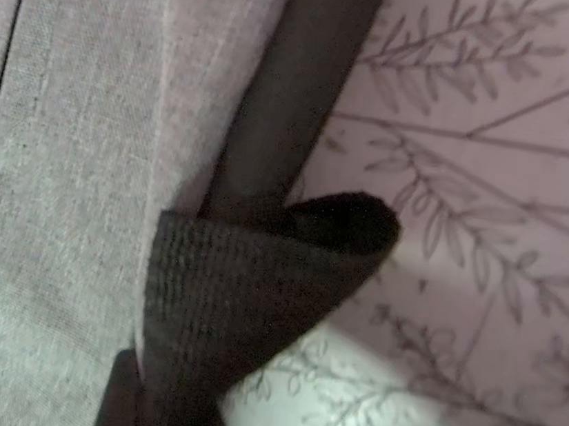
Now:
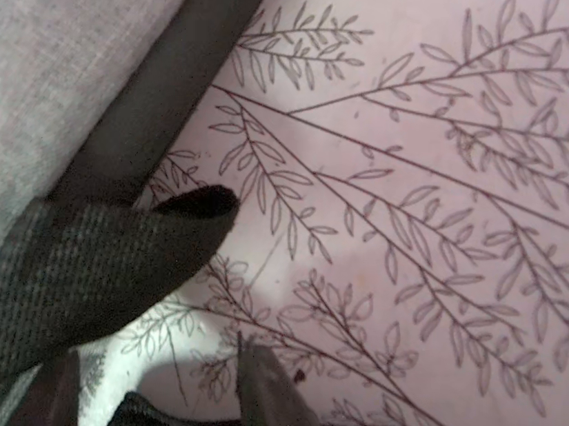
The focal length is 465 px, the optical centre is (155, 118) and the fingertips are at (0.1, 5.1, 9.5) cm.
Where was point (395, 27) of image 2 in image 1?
out of view
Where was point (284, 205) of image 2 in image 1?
[490, 254]
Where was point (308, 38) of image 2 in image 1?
[474, 35]
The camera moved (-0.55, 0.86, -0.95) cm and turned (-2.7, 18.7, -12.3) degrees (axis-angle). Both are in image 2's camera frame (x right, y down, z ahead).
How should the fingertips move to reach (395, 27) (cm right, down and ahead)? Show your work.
Match in image 1: out of view, so can't triangulate
Depth ≈ 10.2 cm
Right of the camera ≈ 5.3 cm
Down from the camera ≈ -1.8 cm
Offset = (right, down, depth) - fingertips = (5.3, -1.8, 10.2) - (0.1, 5.1, 9.5) = (5.2, -6.9, 0.7) cm
Between the fingers? no
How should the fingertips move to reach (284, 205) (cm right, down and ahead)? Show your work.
Match in image 1: (490, 254)
Lens distortion: small
Without the rotation = (490, 254) rotated by (2.7, -18.7, 12.3) degrees = (269, 256)
Parallax in y = 256 - 205 = 51 px
Pixels from centre = 256 - 118 = 138 px
Depth = (focal length * move down - pixels from centre * move ahead) / parallax = (465 * 0.86 - 138 * (-0.95)) / 51 = (399.9 - (-131.1)) / 51 = 531 / 51 = 10.4 cm
Right of the camera = (x - centre x) * depth / focal length = (284 - 155) * 10.4 / 465 = 2.9 cm
Down from the camera = (y - centre y) * depth / focal length = (205 - 118) * 10.4 / 465 = 1.9 cm
Offset = (right, down, depth) - fingertips = (2.9, 1.9, 10.4) - (0.1, 5.1, 9.5) = (2.8, -3.2, 0.9) cm
Between the fingers? no
